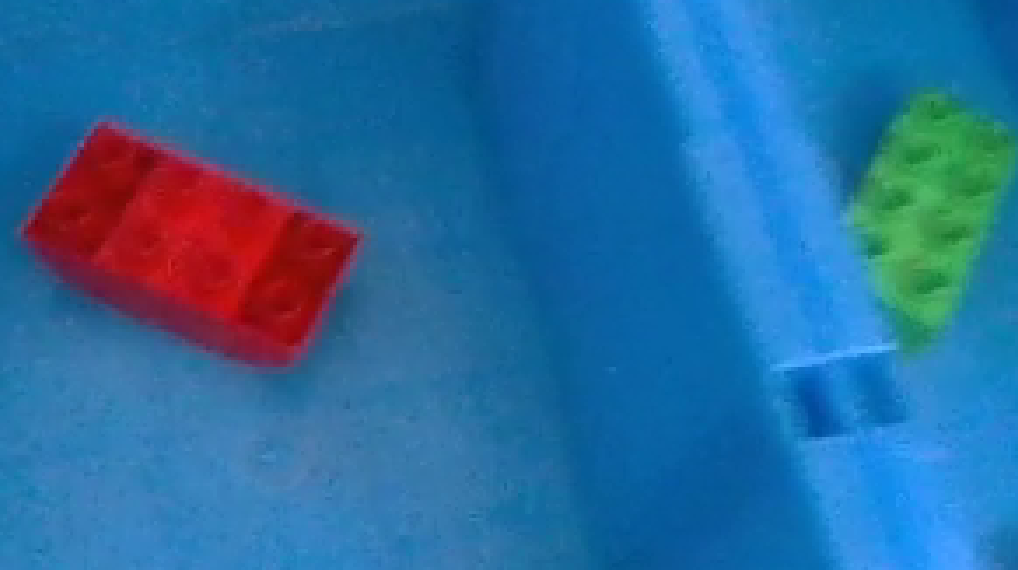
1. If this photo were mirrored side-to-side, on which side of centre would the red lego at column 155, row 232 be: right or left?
Right
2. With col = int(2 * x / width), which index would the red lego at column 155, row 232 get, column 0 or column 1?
Column 0
